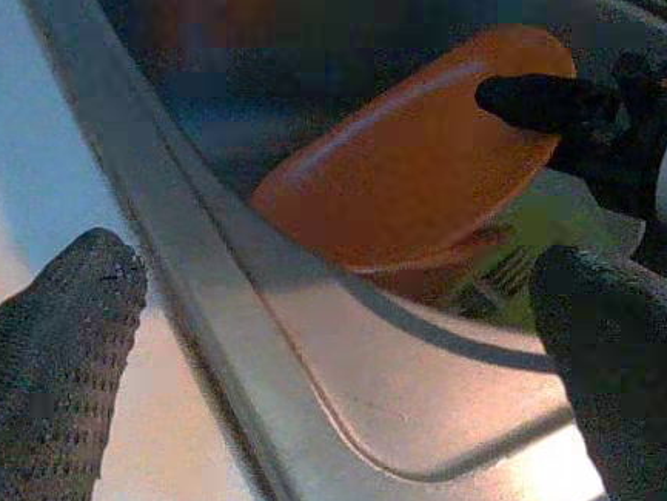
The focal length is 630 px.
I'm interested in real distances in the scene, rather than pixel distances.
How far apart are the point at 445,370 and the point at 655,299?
95mm

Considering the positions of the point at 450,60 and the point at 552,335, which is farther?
the point at 450,60

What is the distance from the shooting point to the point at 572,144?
0.999ft

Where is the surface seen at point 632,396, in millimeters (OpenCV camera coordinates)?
(37, 18, 82)

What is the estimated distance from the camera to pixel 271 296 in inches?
6.64

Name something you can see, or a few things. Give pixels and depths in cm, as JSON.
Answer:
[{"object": "flat orange plastic plate", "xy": [421, 159], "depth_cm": 35.3}]

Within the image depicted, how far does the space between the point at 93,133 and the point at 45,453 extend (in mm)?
149

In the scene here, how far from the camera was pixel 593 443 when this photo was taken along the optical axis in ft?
0.299

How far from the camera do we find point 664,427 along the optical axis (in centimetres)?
7.5

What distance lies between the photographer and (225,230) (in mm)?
181

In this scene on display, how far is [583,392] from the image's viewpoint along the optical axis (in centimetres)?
9.3

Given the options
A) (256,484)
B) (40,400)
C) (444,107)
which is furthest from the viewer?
(444,107)

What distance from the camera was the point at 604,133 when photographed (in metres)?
0.292

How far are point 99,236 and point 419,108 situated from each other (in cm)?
30.4

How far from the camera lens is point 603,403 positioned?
8.8 cm

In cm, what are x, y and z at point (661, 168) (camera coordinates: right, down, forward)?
(13.3, -3.3, 26.1)

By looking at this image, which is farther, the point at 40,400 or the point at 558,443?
the point at 558,443

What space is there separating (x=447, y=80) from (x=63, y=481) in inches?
13.66
